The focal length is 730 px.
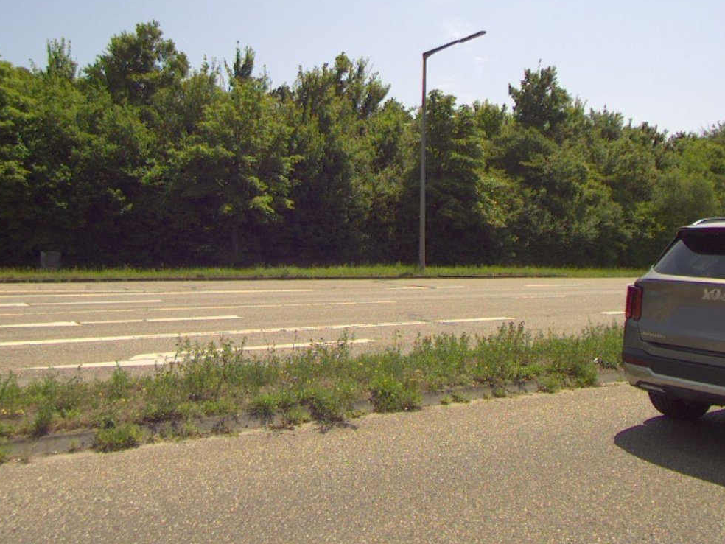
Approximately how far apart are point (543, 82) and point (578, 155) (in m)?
7.03

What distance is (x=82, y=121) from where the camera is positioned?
98.1ft

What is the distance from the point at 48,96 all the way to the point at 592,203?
96.4 ft

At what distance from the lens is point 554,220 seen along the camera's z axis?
39.6 meters

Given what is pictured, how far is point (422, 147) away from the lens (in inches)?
1397

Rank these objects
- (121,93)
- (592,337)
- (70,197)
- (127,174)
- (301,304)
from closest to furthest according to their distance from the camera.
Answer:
(592,337)
(301,304)
(70,197)
(127,174)
(121,93)

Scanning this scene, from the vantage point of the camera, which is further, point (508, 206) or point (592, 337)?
point (508, 206)

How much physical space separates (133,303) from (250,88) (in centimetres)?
1782

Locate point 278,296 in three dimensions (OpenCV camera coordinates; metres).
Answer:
(-1.92, 0.54, 16.45)

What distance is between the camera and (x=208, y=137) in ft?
96.6

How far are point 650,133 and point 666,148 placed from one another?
4148 millimetres

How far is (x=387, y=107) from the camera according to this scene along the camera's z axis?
134 feet

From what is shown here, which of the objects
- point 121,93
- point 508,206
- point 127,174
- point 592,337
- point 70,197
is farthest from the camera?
point 508,206

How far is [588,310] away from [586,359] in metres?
0.40

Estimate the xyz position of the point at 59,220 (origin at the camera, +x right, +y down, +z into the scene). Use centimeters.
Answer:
(-1173, -187, 2678)

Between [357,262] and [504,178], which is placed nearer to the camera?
[357,262]

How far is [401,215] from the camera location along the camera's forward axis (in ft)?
114

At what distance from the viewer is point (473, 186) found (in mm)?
34201

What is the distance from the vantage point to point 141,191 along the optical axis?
1133 inches

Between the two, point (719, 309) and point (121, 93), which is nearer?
point (719, 309)

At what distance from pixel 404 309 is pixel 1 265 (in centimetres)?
1666

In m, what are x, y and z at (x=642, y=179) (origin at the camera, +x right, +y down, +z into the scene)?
(17.81, -5.80, 49.42)

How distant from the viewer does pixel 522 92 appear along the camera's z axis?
4768 cm
